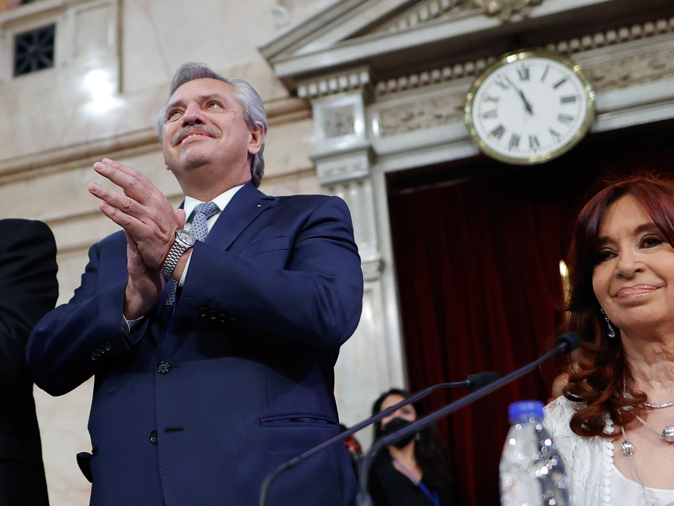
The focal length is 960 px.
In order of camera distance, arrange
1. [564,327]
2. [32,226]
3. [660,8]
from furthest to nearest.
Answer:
[660,8]
[32,226]
[564,327]

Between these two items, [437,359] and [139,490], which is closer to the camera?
[139,490]

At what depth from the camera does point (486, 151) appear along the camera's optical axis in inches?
187

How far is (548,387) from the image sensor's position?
15.5ft

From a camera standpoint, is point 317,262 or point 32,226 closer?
point 317,262

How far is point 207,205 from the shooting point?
1.86 m

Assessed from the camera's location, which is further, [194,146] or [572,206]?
[572,206]

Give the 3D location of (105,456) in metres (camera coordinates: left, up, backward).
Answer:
(0.38, -0.34, -1.57)

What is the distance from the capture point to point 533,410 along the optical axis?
107 centimetres

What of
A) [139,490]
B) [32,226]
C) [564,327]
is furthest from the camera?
[32,226]

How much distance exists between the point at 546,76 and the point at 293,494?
12.0 ft

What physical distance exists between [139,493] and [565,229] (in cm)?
375

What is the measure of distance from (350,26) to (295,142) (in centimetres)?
66

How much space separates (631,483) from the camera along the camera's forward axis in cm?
148

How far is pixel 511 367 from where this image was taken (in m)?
4.99

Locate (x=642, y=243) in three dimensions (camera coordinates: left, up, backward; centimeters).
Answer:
(-52, 2, -163)

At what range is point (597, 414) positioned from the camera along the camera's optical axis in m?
1.58

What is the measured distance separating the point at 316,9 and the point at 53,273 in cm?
349

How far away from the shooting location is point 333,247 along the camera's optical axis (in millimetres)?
1772

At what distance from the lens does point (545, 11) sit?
4.65 meters

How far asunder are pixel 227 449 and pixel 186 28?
4463 mm

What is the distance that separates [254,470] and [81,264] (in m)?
4.07

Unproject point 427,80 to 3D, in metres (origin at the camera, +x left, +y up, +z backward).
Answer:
(-0.46, 0.88, -5.00)
